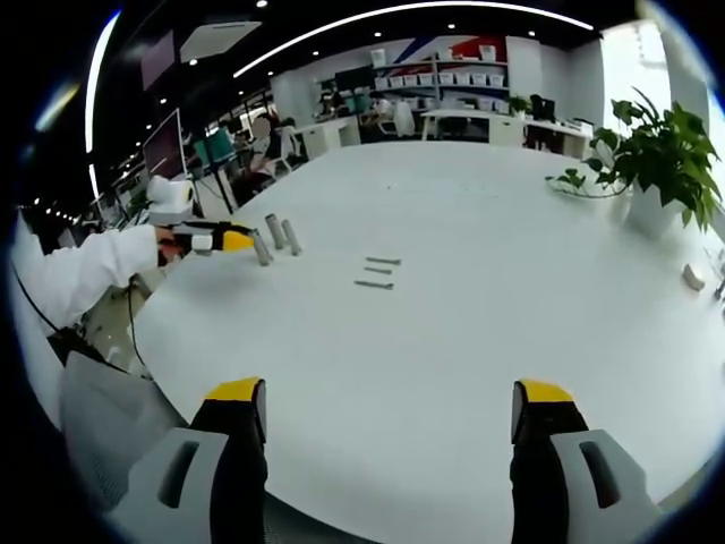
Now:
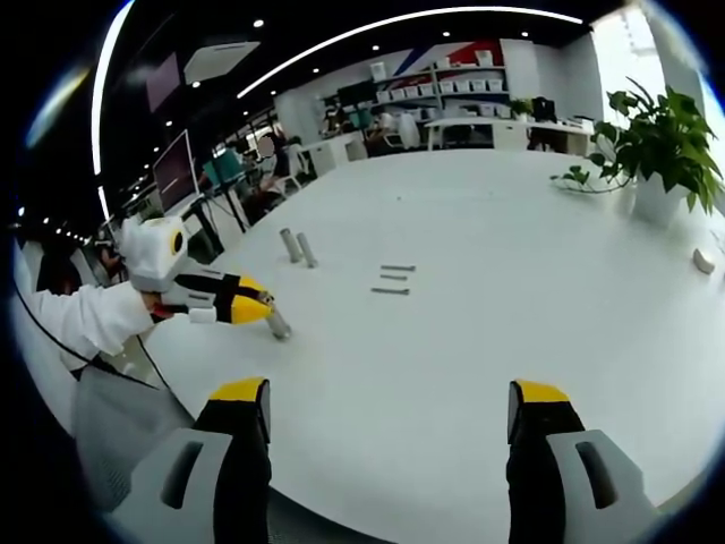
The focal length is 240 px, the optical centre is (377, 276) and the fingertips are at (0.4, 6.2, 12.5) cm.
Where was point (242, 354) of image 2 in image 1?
[228, 344]
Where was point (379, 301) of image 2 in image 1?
[364, 294]
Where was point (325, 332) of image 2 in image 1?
[308, 324]
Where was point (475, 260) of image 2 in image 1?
[463, 257]
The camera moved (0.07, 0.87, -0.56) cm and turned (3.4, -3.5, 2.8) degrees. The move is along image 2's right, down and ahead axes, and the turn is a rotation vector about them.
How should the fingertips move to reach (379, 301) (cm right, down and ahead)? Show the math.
Match in image 1: (364, 294)
Lens distortion: small
Corrected for the turn = (364, 294) rotated by (-3.4, 3.5, -2.8) degrees = (380, 309)
Parallax in y = 309 - 301 = 8 px, too small to triangulate
Estimated depth ~ 30.3 cm
Right of the camera = (x - centre x) * depth / focal length = (379 - 377) * 30.3 / 240 = 0.3 cm
Down from the camera = (y - centre y) * depth / focal length = (301 - 276) * 30.3 / 240 = 3.2 cm
From the fingertips = (right, down, depth) - fingertips = (0.3, 3.2, 30.3) - (0.4, 6.2, 12.5) = (-0.1, -3.0, 17.8) cm
Between the fingers? no
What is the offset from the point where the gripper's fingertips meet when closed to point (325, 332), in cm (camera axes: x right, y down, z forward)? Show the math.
Match in image 1: (308, 324)
Lens distortion: small
Corrected for the turn = (308, 324) rotated by (-3.4, 3.5, -2.8) degrees = (326, 341)
Parallax in y = 341 - 332 = 9 px, too small to triangulate
Estimated depth ~ 28.1 cm
Right of the camera ~ -6.3 cm
Down from the camera ~ 6.8 cm
From the fingertips = (right, down, depth) - fingertips = (-6.3, 6.8, 28.1) - (0.4, 6.2, 12.5) = (-6.7, 0.6, 15.6) cm
Between the fingers? no
